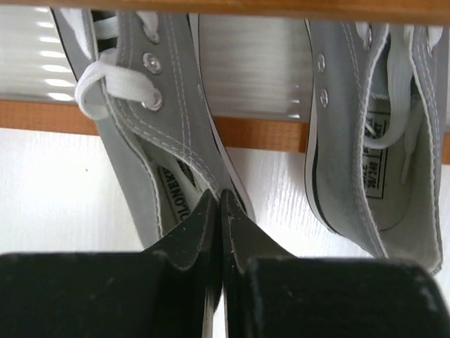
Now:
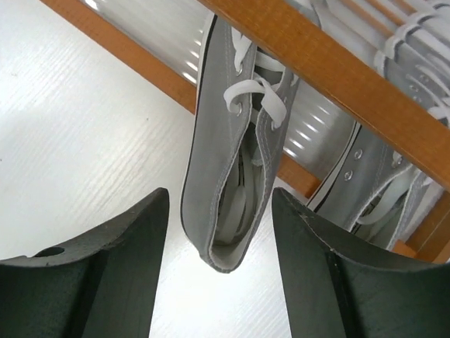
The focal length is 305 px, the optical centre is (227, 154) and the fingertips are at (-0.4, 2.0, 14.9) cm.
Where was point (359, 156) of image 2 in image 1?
[323, 65]
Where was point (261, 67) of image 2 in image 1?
[110, 39]
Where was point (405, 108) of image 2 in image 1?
out of view
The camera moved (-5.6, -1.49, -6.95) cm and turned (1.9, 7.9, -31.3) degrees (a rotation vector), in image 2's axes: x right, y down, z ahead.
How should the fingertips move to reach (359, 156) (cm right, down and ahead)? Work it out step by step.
Same point in image 1: (323, 65)
Lens distortion: small
With the camera's turn undone = (323, 65) rotated by (-1.9, -7.9, 31.3) degrees = (308, 128)
Parallax in x = 308 - 359 = -51 px
Pixels from centre = 308 - 227 = 81 px
Depth = (focal length * move right - pixels from centre * move ahead) / parallax = (305 * (-5.6) - 81 * (-6.95)) / (-51) = (-1708 - (-562.95)) / (-51) = -1145.05 / (-51) = 22.5 cm
Right of the camera = (x - centre x) * depth / focal length = (359 - 227) * 22.5 / 305 = 9.7 cm
Down from the camera = (y - centre y) * depth / focal length = (156 - 154) * 22.5 / 305 = 0.1 cm
Offset = (right, down, depth) - fingertips = (9.7, 0.1, 22.5) - (-0.4, 2.0, 14.9) = (10.1, -1.9, 7.6) cm
Between the fingers? no
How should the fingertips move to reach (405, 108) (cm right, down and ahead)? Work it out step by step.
Same point in image 1: out of view, so can't triangulate
Depth ~ 13.2 cm
Right of the camera = (x - centre x) * depth / focal length = (405 - 227) * 13.2 / 305 = 7.7 cm
Down from the camera = (y - centre y) * depth / focal length = (108 - 154) * 13.2 / 305 = -2.0 cm
Offset = (right, down, depth) - fingertips = (7.7, -2.0, 13.2) - (-0.4, 2.0, 14.9) = (8.1, -4.0, -1.7) cm
Between the fingers? no
